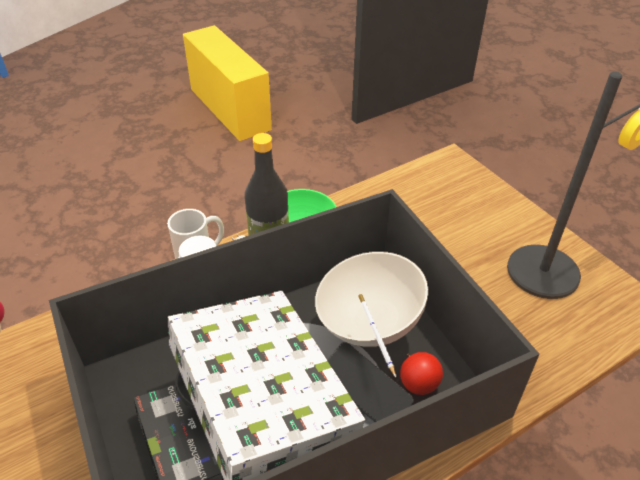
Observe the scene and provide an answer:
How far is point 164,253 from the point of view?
7.078 ft

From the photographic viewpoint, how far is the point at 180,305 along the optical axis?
1072 millimetres

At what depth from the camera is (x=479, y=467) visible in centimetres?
161.5

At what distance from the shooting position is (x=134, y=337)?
3.515ft

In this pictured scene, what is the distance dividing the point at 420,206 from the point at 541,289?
1.039ft

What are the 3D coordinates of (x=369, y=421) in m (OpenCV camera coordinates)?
(0.076, 0.280, 0.975)

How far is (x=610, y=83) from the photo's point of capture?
92.8 cm

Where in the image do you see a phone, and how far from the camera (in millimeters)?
(368,384), 982 millimeters

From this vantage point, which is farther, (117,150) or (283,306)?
(117,150)

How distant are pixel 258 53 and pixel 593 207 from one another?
175.8 cm

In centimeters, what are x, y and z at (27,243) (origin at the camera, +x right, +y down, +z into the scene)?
(-101.4, 1.2, 218.9)

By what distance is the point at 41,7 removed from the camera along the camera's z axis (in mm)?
3186

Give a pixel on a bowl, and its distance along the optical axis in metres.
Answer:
(382, 292), 1.103 metres

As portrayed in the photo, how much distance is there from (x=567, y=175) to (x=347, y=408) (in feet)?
6.349

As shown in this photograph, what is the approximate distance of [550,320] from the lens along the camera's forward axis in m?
1.141

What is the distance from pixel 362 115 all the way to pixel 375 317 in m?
1.765

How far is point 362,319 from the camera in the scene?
1.076 meters

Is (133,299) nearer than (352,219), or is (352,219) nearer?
(133,299)
